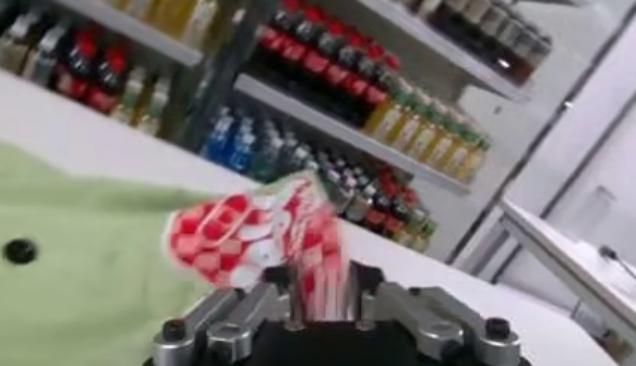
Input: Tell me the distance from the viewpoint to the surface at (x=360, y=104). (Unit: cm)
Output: 146.2cm
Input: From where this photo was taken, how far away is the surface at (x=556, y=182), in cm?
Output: 260.5cm
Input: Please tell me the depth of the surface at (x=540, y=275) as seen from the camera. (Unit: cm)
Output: 279.2cm
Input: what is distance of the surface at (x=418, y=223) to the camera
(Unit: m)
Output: 1.659m
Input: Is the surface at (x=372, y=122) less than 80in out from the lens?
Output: Yes
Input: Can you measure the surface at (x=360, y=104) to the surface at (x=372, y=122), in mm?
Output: 70mm
